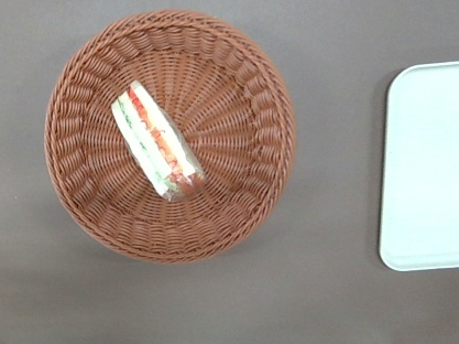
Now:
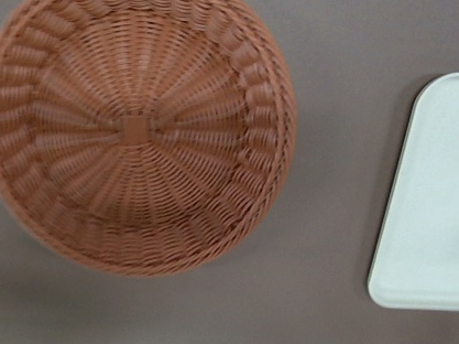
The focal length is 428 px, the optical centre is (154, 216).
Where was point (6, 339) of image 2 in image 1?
[68, 342]
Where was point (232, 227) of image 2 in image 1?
[255, 210]
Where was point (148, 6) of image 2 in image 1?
[167, 45]
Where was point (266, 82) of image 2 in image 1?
[266, 89]
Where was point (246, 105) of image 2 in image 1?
[252, 111]
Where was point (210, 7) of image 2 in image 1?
[215, 38]
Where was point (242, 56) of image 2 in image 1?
[244, 73]
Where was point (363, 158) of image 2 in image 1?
[355, 143]
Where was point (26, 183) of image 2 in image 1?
[84, 195]
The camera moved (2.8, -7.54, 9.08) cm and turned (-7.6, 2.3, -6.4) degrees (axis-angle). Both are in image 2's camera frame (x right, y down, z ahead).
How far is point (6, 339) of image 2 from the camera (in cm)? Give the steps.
Match in image 1: (68, 342)
Lens distortion: small
With the camera's turn undone = (68, 342) rotated by (7.6, -2.3, 6.4) degrees = (42, 272)
Shift in y = 272 − 339 = -67 px
Pixels from centre = 272 − 216 = 56 px
Depth = (focal length × move down − pixels from centre × move ahead) / shift = (428 × (-7.54) − 56 × 9.08) / (-67) = (-3227.12 − 508.48) / (-67) = -3735.6 / (-67) = 55.8 cm
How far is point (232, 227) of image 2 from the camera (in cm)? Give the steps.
Match in image 1: (255, 210)
Lens distortion: small
With the camera's turn undone = (255, 210) rotated by (7.6, -2.3, 6.4) degrees = (241, 164)
Shift in y = 164 − 227 = -63 px
Pixels from centre = 164 − 216 = -52 px
Depth = (focal length × move down − pixels from centre × move ahead) / shift = (428 × (-7.54) − (-52) × 9.08) / (-63) = (-3227.12 − (-472.16)) / (-63) = -2754.96 / (-63) = 43.7 cm
